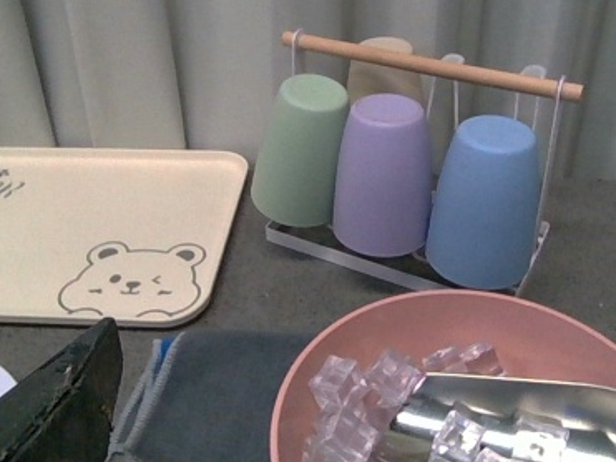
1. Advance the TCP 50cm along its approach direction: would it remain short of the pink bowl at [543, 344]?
no
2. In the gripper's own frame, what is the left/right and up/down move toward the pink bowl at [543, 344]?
You'd move 118mm to the right and 201mm down.
